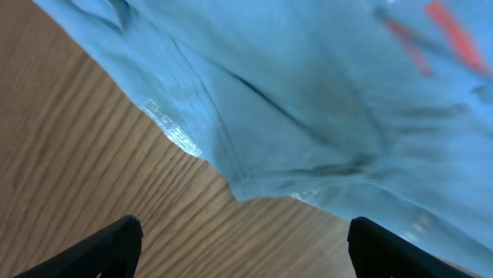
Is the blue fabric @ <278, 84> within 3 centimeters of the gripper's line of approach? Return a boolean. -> False
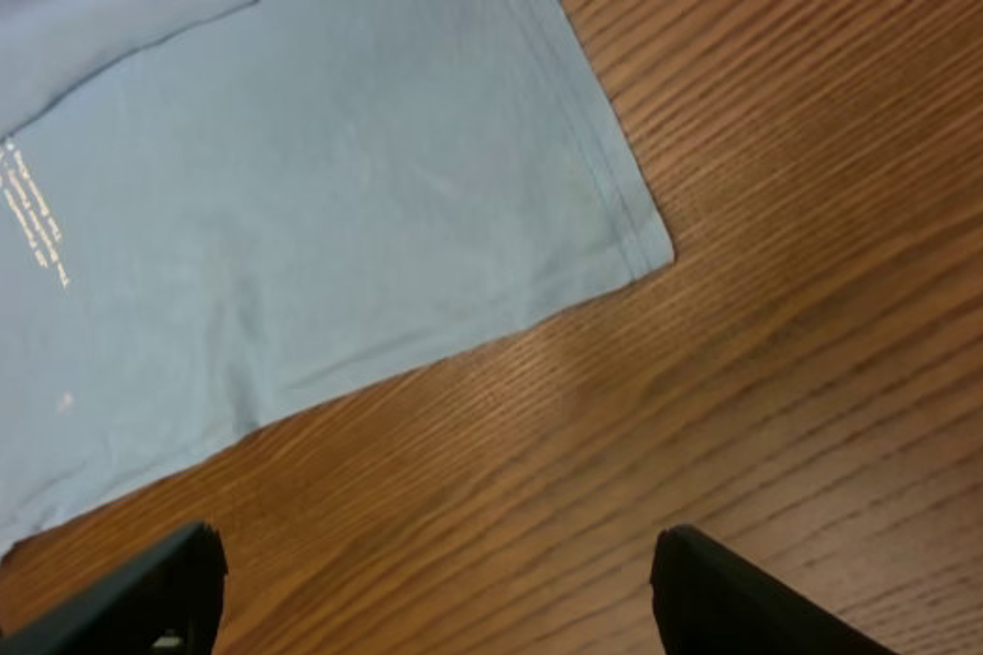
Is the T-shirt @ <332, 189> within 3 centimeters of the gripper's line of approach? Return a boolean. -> False
